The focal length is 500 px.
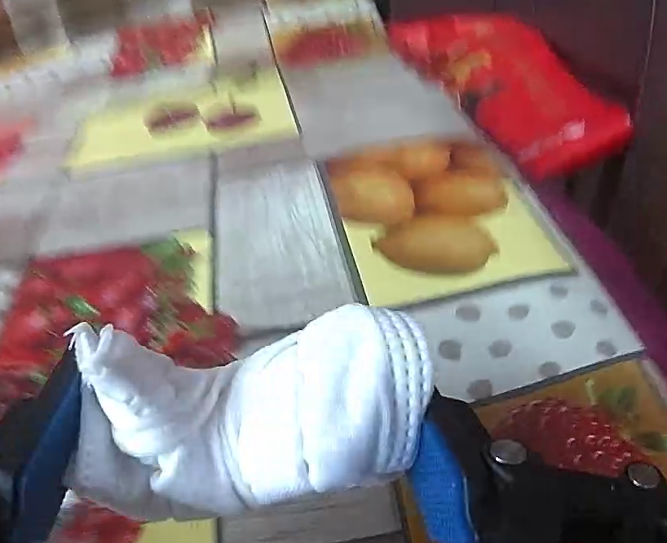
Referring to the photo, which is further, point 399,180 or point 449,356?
point 399,180

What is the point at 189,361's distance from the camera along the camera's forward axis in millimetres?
186

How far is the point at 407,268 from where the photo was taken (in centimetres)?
21.4

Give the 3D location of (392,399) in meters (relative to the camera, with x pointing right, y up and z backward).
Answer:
(0.012, -0.026, -0.098)

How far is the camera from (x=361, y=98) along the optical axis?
0.342 meters

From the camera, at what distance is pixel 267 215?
249 mm

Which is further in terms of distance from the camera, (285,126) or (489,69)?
(489,69)

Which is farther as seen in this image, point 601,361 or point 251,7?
point 251,7

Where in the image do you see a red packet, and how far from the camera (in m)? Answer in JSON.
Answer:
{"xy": [514, 92], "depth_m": 0.555}

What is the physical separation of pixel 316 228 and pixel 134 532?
15.6cm

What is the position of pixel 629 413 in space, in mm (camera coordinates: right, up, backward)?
(107, -52, -151)

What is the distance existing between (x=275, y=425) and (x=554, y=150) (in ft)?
1.609

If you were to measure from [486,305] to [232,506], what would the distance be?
0.429ft

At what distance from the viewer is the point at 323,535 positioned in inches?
5.37

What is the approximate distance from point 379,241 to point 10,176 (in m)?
0.267

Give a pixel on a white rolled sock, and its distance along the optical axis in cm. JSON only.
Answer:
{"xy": [286, 402], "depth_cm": 10.0}

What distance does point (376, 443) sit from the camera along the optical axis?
97 millimetres

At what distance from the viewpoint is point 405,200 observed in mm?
249

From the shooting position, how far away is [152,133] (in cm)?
32.8
